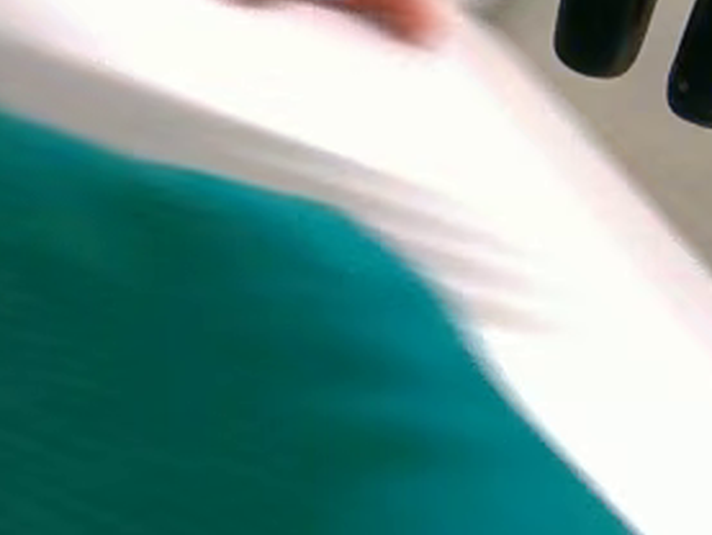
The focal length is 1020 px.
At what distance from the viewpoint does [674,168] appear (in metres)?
0.79

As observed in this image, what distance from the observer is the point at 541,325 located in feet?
1.44

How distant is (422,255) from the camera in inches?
16.40

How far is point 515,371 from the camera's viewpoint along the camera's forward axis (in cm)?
38.7

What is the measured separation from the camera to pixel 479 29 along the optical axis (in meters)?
0.93

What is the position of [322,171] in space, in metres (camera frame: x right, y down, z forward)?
(-0.014, -0.039, 0.423)

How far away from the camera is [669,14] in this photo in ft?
2.66

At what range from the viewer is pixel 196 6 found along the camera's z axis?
481 mm

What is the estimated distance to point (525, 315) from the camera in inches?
17.30

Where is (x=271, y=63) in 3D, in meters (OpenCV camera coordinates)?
(-0.040, -0.095, 0.483)

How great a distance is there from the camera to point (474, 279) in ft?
1.42
